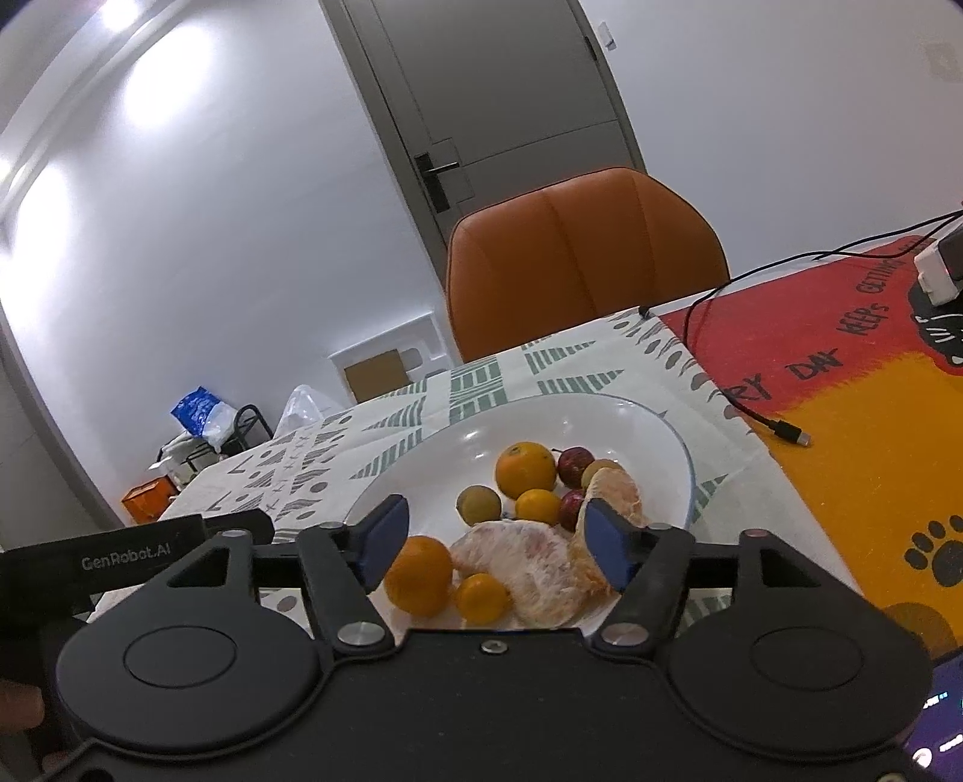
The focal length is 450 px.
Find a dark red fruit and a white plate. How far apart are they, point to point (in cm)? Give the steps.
Dark red fruit: pixel (573, 460), depth ~ 26.6 cm
White plate: pixel (620, 430), depth ~ 26.6 cm
Gap in the image plane ~ 3.4 cm
Depth gap = 26.6 - 26.6 = 0.0 cm
Distance = sqrt(gap in the image plane**2 + depth gap**2) = sqrt(3.4**2 + 0.0**2) = 3.4 cm
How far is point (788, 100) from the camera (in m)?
0.595
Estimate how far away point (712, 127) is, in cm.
93.0
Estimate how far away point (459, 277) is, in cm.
70.0
